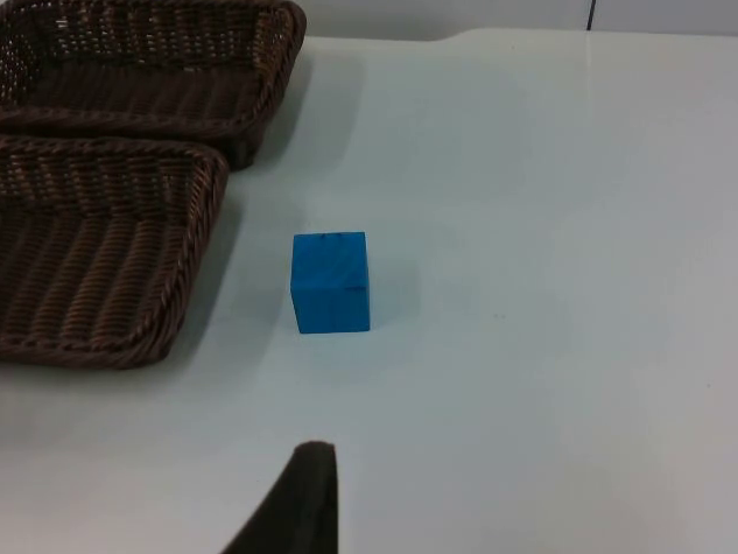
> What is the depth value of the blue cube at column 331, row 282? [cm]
45.1
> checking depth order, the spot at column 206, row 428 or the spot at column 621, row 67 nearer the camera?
spot at column 206, row 428
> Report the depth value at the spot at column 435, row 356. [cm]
46.8
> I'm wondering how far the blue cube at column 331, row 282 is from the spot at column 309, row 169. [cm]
17.7
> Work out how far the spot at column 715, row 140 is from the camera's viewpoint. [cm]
59.7
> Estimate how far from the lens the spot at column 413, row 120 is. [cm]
63.6
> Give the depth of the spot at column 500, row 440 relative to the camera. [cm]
42.6
